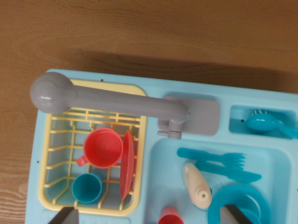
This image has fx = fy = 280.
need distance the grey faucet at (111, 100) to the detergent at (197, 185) around 206 mm
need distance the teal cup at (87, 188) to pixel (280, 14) around 451 mm
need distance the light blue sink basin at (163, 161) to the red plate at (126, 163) around 94 mm
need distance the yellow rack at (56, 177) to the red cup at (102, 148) around 81 mm
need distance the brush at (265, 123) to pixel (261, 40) around 177 mm
